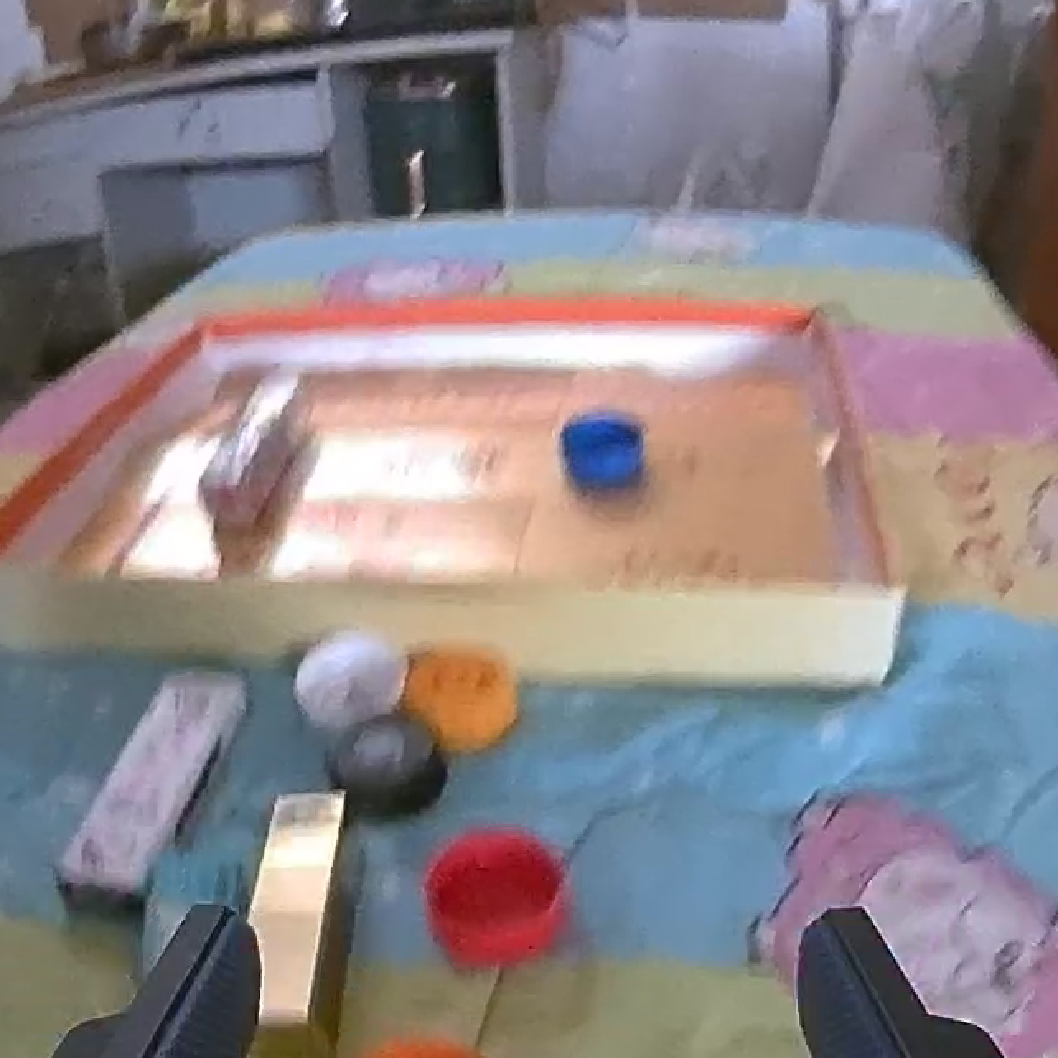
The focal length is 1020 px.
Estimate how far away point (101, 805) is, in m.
0.242
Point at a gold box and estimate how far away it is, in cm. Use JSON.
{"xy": [302, 923], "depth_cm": 20.2}
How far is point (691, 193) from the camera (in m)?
1.340
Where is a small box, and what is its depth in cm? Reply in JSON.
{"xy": [261, 454], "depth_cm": 36.3}
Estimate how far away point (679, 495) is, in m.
0.349
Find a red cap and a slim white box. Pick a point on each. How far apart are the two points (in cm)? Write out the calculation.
Red cap: at (495, 894), depth ≈ 21.8 cm
Slim white box: at (154, 791), depth ≈ 24.5 cm
Gap across the image ≈ 9.0 cm
Depth gap = 24.5 − 21.8 = 2.7 cm
Total distance = √(gap across the image² + depth gap²) = √(9.0² + 2.7²) = 9.4 cm
